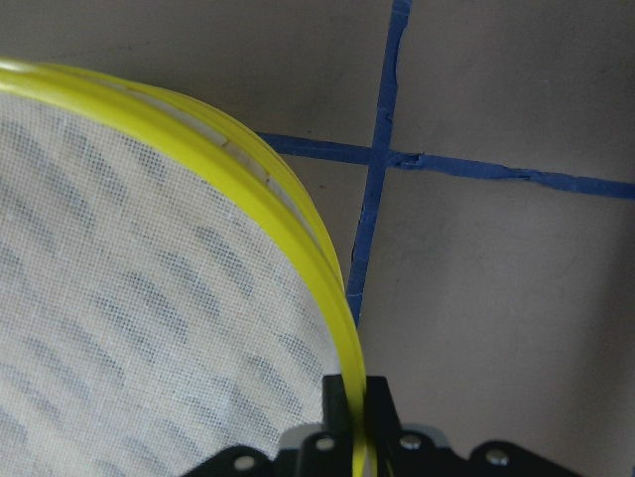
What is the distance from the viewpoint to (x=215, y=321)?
16.0 cm

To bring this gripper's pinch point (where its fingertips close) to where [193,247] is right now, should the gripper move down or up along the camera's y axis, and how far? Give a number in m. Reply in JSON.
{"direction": "up", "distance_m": 0.055}

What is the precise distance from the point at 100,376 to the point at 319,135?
0.530 feet

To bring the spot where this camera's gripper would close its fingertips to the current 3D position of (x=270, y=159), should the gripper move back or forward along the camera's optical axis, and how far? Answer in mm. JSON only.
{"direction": "forward", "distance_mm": 40}

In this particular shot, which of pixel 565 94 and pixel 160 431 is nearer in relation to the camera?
pixel 160 431

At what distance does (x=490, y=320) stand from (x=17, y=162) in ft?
0.87

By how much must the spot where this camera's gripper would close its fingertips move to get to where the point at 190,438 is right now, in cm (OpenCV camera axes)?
(-6.0, 1.7, 1.1)

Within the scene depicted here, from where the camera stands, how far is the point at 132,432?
0.17 meters

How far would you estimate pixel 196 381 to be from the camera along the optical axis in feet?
0.54

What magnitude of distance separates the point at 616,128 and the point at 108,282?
0.935 ft

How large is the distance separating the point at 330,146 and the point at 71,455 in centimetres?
18.6

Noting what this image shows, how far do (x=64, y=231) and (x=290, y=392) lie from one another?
94mm

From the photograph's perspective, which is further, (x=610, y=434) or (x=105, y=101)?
(x=610, y=434)

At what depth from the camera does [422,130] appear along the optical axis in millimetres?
261

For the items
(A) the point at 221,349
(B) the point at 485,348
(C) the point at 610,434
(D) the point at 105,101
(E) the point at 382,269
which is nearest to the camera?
(D) the point at 105,101

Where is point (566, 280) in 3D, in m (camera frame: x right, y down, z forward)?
(0.157, 0.027, 0.294)

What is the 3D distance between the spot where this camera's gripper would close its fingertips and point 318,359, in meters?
0.02

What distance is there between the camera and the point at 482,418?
0.31m

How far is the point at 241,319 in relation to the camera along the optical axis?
6.32 inches

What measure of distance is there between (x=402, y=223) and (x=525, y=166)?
0.262ft

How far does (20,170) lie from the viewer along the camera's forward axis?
138 millimetres

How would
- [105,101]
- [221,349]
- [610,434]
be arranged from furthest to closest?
[610,434] → [221,349] → [105,101]

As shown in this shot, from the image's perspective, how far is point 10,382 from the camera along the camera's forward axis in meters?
0.16

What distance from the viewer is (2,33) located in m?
0.23

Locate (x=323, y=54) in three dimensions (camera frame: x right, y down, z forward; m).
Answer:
(0.002, -0.098, 0.247)

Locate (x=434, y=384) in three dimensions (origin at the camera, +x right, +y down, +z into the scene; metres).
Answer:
(0.075, 0.095, 0.303)

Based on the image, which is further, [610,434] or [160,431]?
[610,434]
